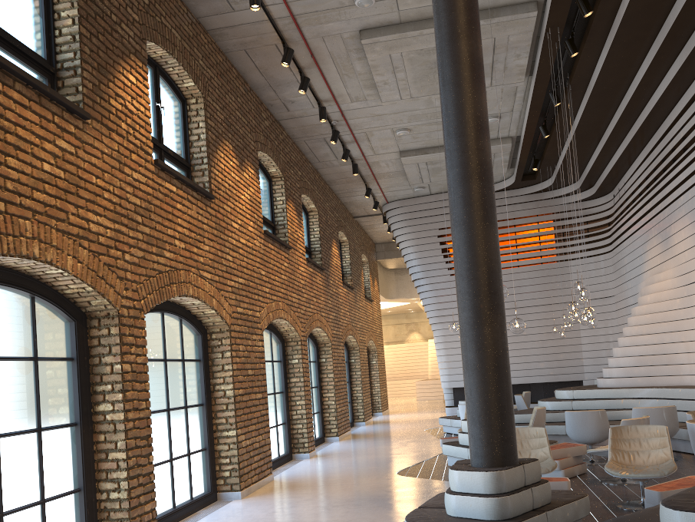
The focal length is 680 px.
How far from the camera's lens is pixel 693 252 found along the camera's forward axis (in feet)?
34.5

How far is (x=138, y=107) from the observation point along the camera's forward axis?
697 centimetres

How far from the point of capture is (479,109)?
5586mm

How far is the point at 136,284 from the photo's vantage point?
647 cm

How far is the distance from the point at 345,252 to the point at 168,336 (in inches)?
456

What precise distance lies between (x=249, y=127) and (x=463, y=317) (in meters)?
6.44

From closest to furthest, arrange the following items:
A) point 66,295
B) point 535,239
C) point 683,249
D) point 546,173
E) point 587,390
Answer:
point 66,295 < point 683,249 < point 587,390 < point 546,173 < point 535,239

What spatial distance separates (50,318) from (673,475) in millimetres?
7165

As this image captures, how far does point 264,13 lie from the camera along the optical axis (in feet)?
29.5

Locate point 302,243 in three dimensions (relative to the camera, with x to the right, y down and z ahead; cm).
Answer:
(-89, -33, 1346)

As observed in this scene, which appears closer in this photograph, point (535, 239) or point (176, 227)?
point (176, 227)

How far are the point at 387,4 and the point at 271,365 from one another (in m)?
6.04

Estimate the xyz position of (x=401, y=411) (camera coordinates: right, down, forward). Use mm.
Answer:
(1918, 5325, 23532)

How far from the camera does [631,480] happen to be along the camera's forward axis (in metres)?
7.73

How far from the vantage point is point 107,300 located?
19.3 ft

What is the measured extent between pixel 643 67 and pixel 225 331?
23.6ft

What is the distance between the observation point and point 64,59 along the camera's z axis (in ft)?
19.8

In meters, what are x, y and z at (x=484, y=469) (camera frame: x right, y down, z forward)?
(1.05, 1.59, 5.04)

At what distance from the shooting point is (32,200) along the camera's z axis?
5046mm

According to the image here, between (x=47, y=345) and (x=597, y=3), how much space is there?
780cm

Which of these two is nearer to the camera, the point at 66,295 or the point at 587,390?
the point at 66,295

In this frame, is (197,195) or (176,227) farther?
(197,195)

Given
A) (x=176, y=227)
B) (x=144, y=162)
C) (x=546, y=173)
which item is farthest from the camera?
(x=546, y=173)
